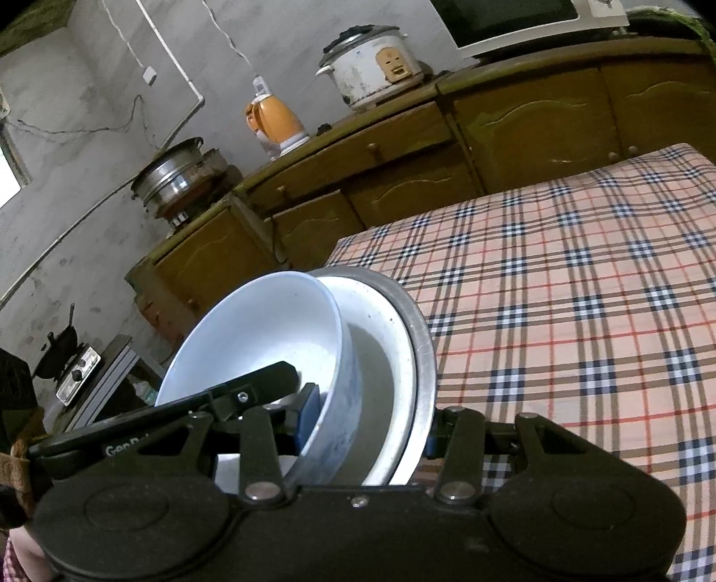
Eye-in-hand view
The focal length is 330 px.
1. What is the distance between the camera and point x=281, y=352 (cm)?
17.7 cm.
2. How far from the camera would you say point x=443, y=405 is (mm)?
356 mm.
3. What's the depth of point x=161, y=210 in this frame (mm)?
1092 mm.
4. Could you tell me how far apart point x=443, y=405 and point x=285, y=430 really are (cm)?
29.1 cm.
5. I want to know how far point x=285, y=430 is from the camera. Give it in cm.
9.8 cm.
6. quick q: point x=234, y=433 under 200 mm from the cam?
Yes.
